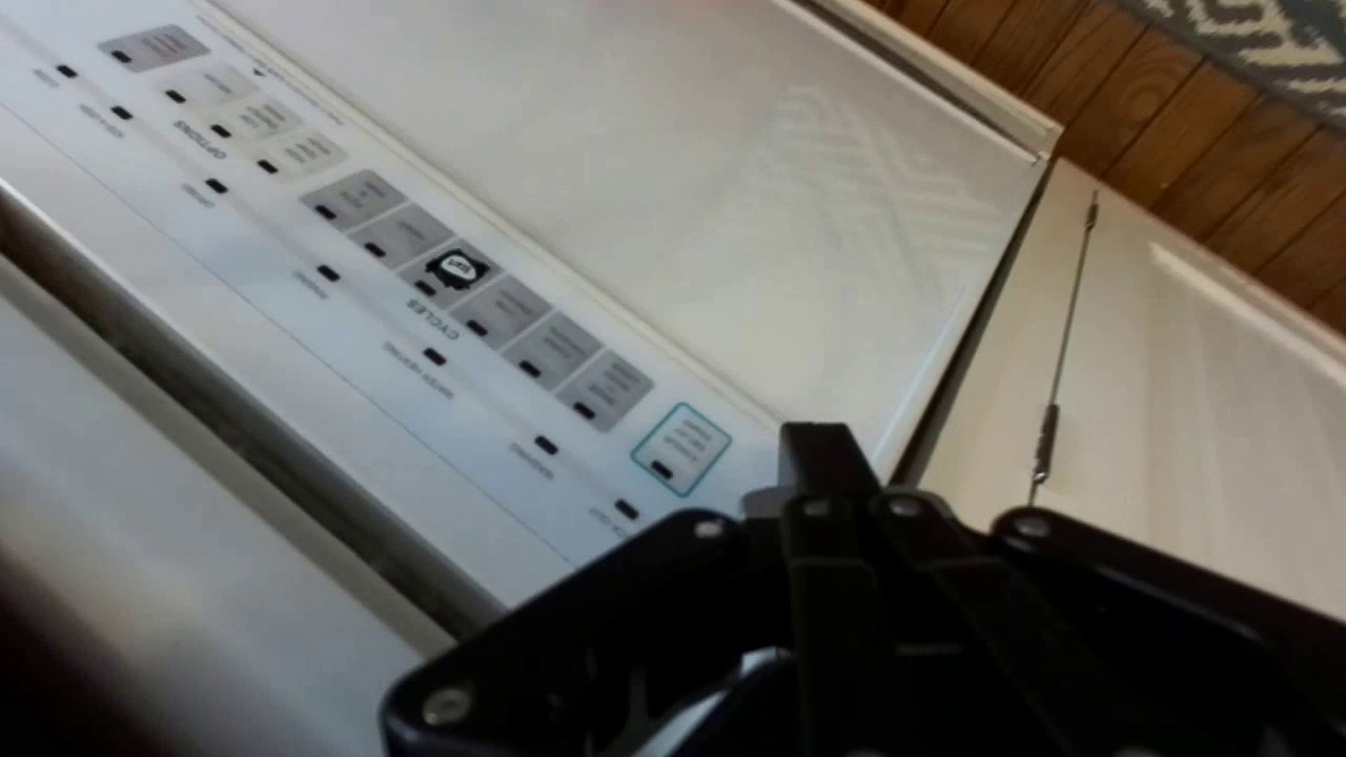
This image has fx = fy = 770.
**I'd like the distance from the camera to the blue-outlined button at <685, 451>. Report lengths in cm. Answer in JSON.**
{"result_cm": 20.0}

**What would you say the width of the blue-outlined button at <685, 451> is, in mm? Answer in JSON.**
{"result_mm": 18}

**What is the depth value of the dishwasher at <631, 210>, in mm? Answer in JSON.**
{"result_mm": 282}

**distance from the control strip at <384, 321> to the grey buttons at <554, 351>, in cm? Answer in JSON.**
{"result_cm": 4.3}

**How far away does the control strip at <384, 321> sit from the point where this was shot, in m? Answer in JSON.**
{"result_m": 0.194}

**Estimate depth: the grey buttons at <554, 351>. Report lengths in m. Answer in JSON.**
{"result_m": 0.206}

